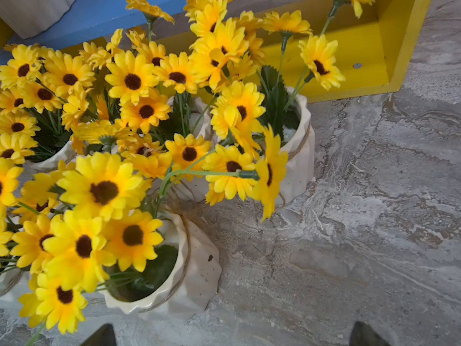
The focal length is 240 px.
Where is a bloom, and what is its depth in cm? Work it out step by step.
Position in the image: (318, 49)
Endpoints: (316, 36), (329, 88)
Size in the image = sqrt((329 - 316)^2 + (88 - 36)^2) = 54 px
True size ≈ 3.7 cm
Distance = focal length * true size / size in the image = 240 * 3.7 / 54 = 16.4 cm
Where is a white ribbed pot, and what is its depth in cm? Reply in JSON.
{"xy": [30, 9], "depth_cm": 29.3}
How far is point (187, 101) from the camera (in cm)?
20.3
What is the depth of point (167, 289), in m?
0.176
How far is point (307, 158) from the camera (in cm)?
22.1
